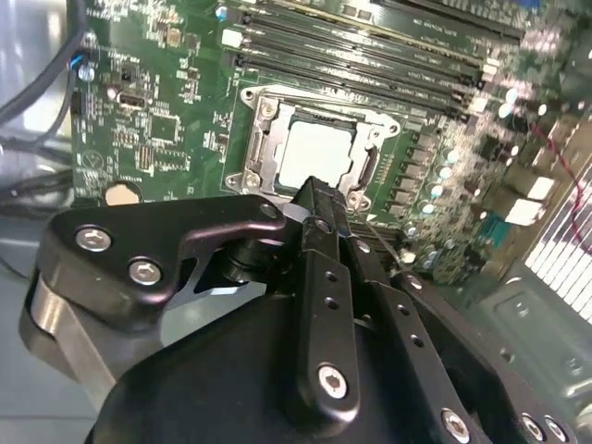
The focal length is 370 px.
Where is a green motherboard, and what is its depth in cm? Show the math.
Position in the image: (405, 102)
Opposite edges: (73, 141), (539, 141)
Size in pixels = 539 - 73 = 466 px
True size ≈ 30.2 cm
Distance = focal length · true size / size in pixels = 370 · 30.2 / 466 = 24.0 cm
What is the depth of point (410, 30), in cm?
20.9
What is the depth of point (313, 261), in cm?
9.7
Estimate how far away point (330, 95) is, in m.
0.22
